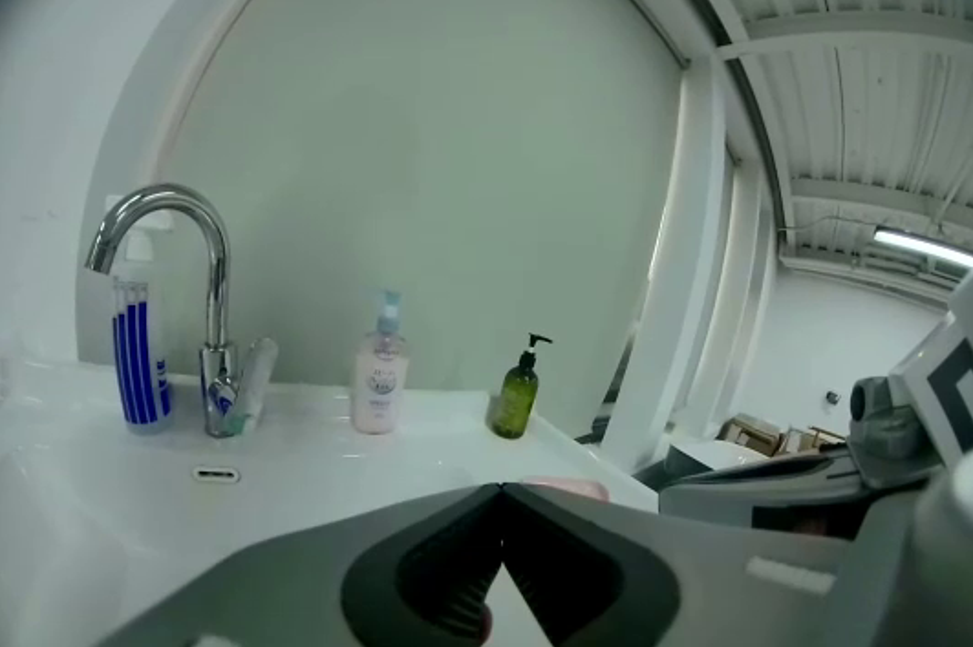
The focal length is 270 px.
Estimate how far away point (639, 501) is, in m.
0.316
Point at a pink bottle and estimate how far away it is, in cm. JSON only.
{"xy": [381, 362], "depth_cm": 32.7}
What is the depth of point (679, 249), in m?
1.055
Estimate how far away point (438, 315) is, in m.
0.641
